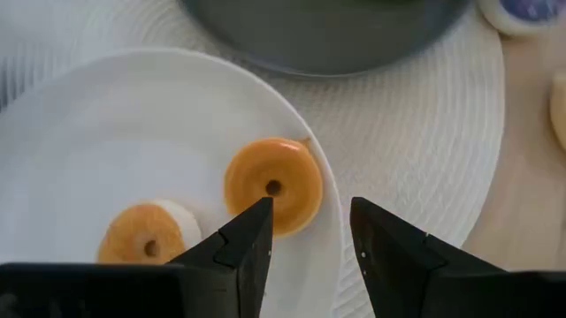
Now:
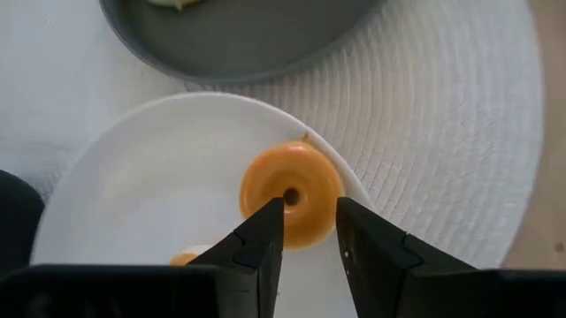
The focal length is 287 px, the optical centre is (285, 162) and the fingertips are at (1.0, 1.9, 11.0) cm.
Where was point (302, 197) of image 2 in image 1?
[284, 191]
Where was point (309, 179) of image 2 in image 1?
[297, 178]
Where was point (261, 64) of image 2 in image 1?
[287, 60]
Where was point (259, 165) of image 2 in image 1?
[252, 151]
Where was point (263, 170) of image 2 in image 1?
[255, 157]
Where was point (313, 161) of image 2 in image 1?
[306, 164]
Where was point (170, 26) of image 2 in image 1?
out of view
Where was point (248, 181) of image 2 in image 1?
[237, 163]
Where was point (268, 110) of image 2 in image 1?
[278, 101]
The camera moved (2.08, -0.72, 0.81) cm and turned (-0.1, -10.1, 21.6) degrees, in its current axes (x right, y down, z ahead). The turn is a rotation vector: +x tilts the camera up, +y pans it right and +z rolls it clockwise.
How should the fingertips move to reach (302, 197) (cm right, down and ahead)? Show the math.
Same point in image 1: (284, 191)
Lens distortion: small
Corrected for the turn = (284, 191) rotated by (0.1, 10.1, -21.6) degrees = (345, 180)
Shift in x = 345 - 302 = 43 px
Pixels from centre = 345 - 285 = 60 px
Depth = (focal length · move right - pixels from centre · move ahead) / shift = (287 · 2.08 - 60 · 0.81) / 43 = (596.96 - 48.6) / 43 = 548.36 / 43 = 12.8 cm
Right of the camera = (x - centre x) · depth / focal length = (302 - 285) · 12.8 / 287 = 0.8 cm
Down from the camera = (y - centre y) · depth / focal length = (197 - 162) · 12.8 / 287 = 1.6 cm
Offset = (right, down, depth) - fingertips = (0.8, 1.6, 12.8) - (1.0, 1.9, 11.0) = (-0.2, -0.3, 1.8) cm
Between the fingers? no
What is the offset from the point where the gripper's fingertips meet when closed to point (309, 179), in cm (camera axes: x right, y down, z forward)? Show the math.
Same point in image 1: (297, 178)
Lens distortion: small
Corrected for the turn = (297, 178) rotated by (0.1, 10.1, -21.6) degrees = (353, 163)
Shift in x = 353 - 309 = 44 px
Pixels from centre = 353 - 285 = 68 px
Depth = (focal length · move right - pixels from centre · move ahead) / shift = (287 · 2.08 - 68 · 0.81) / 44 = (596.96 - 55.08) / 44 = 541.88 / 44 = 12.3 cm
Right of the camera = (x - centre x) · depth / focal length = (309 - 285) · 12.3 / 287 = 1.0 cm
Down from the camera = (y - centre y) · depth / focal length = (179 - 162) · 12.3 / 287 = 0.7 cm
Offset = (right, down, depth) - fingertips = (1.0, 0.7, 12.3) - (1.0, 1.9, 11.0) = (0.0, -1.2, 1.3) cm
Between the fingers? no
